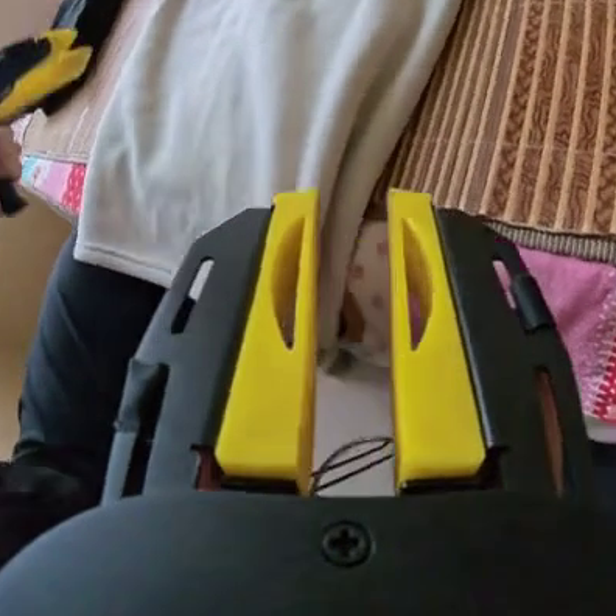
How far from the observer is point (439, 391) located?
0.237 feet

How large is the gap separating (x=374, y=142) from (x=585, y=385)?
18.3 cm

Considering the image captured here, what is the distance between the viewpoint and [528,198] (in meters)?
0.19

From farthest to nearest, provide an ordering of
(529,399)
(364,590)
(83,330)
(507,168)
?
1. (83,330)
2. (507,168)
3. (529,399)
4. (364,590)

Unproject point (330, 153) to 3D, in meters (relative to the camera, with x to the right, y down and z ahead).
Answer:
(0.013, -0.092, 0.249)

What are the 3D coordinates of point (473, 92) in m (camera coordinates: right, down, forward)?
(0.097, -0.123, 0.221)

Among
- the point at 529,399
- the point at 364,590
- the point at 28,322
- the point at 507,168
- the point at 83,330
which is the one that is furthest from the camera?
the point at 28,322

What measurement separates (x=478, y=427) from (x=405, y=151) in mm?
216

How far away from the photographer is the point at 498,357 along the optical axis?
2.94 inches

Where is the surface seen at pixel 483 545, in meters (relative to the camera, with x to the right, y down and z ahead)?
(0.021, 0.031, 0.050)

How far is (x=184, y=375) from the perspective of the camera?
3.03 inches

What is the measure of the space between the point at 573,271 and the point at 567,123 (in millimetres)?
78

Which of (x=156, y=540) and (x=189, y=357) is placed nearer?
(x=156, y=540)

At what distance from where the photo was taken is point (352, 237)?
10.30 inches

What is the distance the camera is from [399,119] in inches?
9.76

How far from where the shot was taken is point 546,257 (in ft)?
0.62

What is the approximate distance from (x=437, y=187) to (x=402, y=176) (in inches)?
1.04

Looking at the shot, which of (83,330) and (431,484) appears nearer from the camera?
(431,484)

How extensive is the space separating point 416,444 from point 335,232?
206mm

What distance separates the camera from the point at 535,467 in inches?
2.42

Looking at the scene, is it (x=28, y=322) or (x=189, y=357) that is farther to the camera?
(x=28, y=322)

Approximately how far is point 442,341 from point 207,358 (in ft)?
0.14

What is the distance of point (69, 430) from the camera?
1.489ft
